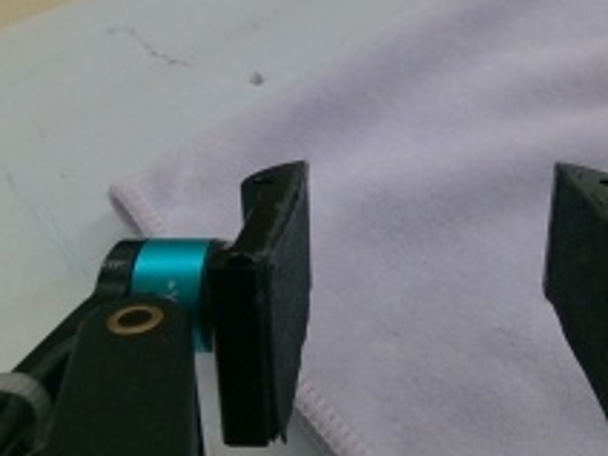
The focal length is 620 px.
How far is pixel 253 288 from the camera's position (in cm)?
7.6

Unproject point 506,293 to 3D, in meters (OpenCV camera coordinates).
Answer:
(0.061, 0.020, 0.184)

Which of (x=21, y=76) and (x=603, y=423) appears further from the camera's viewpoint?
(x=21, y=76)

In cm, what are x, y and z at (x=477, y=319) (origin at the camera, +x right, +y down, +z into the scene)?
(5.1, 2.7, 17.9)

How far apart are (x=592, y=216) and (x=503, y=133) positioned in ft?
0.462

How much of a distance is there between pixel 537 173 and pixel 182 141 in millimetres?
125

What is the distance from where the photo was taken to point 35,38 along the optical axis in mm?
261

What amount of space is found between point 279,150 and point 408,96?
5.5 cm

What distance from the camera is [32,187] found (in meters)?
0.217

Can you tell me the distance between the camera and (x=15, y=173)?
22.1 cm

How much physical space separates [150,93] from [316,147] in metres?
0.069

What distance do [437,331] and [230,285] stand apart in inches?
4.51

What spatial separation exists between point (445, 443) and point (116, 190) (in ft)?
0.429

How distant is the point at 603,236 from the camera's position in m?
0.082

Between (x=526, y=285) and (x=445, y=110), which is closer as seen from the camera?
(x=526, y=285)

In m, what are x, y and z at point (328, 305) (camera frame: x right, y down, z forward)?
(0.008, 0.022, 0.185)

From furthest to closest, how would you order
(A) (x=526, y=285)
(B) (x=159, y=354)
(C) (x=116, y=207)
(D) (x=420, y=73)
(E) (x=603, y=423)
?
(D) (x=420, y=73)
(C) (x=116, y=207)
(A) (x=526, y=285)
(E) (x=603, y=423)
(B) (x=159, y=354)

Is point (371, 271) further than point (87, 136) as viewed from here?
No

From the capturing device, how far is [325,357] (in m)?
0.176

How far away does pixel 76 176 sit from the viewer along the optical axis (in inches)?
8.61

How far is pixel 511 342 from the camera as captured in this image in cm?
17.5

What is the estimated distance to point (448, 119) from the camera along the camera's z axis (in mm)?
225

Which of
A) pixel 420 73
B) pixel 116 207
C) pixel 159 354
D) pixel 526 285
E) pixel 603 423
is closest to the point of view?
pixel 159 354
